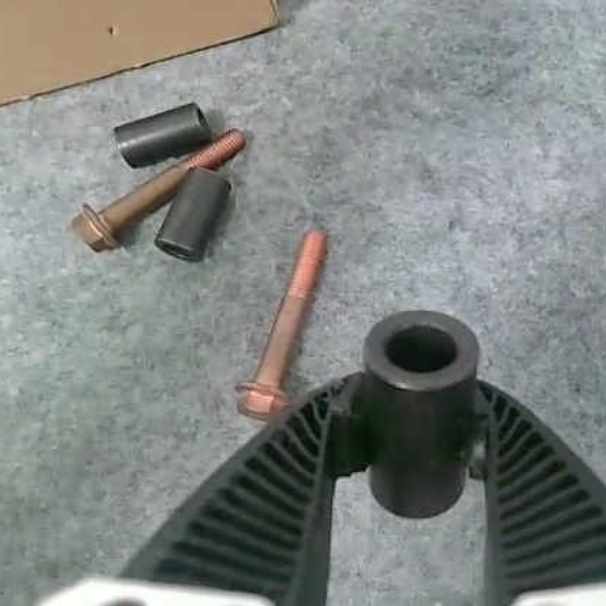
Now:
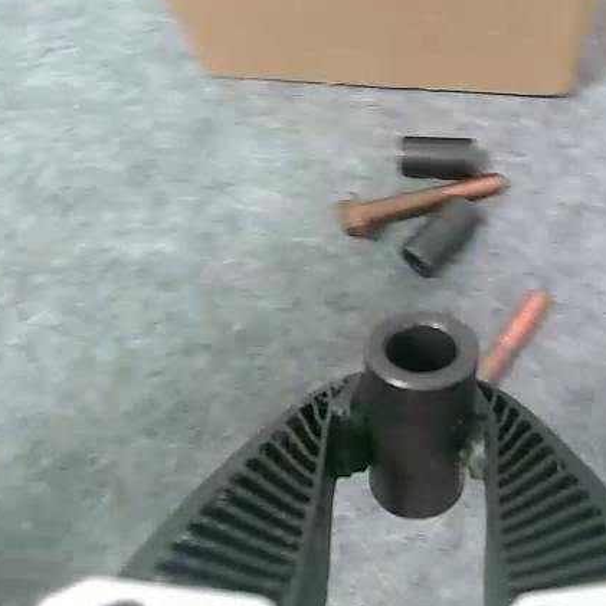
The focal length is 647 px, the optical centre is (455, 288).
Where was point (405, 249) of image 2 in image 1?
[160, 242]
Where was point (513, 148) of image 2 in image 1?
[242, 98]
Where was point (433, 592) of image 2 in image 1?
hidden
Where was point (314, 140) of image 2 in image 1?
[29, 165]
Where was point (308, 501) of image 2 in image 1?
on the gripper
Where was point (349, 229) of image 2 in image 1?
[97, 244]
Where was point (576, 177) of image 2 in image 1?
[315, 105]
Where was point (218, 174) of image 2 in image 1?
out of view
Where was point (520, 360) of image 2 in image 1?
[318, 304]
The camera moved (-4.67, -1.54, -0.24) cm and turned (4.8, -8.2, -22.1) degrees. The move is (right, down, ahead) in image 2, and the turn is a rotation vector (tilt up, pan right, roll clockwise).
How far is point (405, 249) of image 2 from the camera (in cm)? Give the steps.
In image 1: (160, 242)
Lens distortion: small
Without the rotation = (160, 242) rotated by (-4.8, 8.2, 22.1) degrees = (292, 212)
Shift in x = 292 - 405 = -113 px
Pixels from centre = 292 - 455 = -163 px
Depth = (focal length * move right - pixels from centre * move ahead) / shift = (647 * (-4.67) - (-163) * (-0.24)) / (-113) = (-3021.49 - 39.12) / (-113) = -3060.61 / (-113) = 27.1 cm
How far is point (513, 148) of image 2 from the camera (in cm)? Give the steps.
In image 1: (242, 98)
Lens distortion: small
Without the rotation = (242, 98) rotated by (-4.8, 8.2, 22.1) degrees = (414, 114)
Shift in x = 414 - 513 = -99 px
Pixels from centre = 414 - 455 = -41 px
Depth = (focal length * move right - pixels from centre * move ahead) / shift = (647 * (-4.67) - (-41) * (-0.24)) / (-99) = (-3021.49 - 9.84) / (-99) = -3031.33 / (-99) = 30.6 cm
